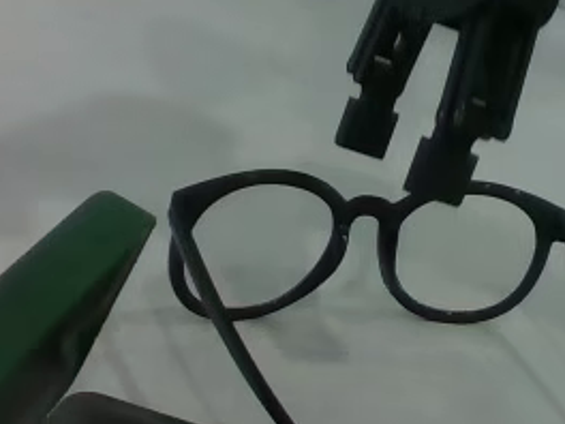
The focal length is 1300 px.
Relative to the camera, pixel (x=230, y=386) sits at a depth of 0.400 metres.
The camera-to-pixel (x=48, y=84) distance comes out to 0.574 metres.
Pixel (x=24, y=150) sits 0.513 metres from the camera.
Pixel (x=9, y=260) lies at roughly 0.439 metres from the camera.
